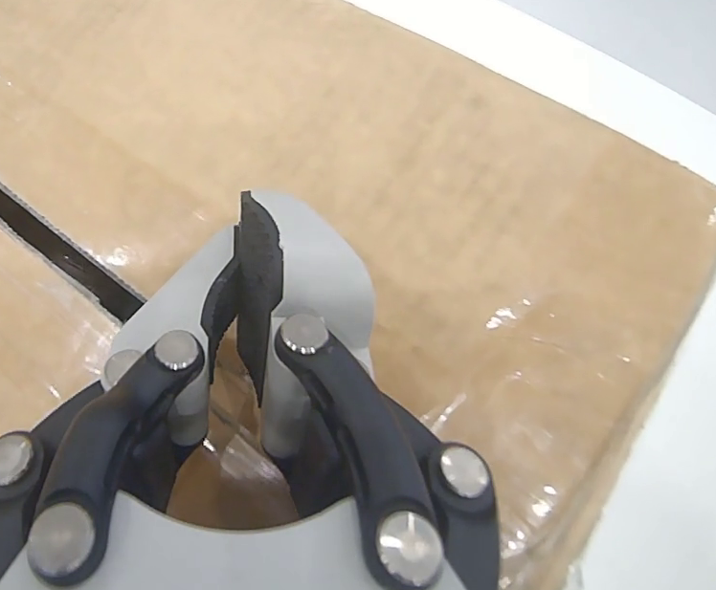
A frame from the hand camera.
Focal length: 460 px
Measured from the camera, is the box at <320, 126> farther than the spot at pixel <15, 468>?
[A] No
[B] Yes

B

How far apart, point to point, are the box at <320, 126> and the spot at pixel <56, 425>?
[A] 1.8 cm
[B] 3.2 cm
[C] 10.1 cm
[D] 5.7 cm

C

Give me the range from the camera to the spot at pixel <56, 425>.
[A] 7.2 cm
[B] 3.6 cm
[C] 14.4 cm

A

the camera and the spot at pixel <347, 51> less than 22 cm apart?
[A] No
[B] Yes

B

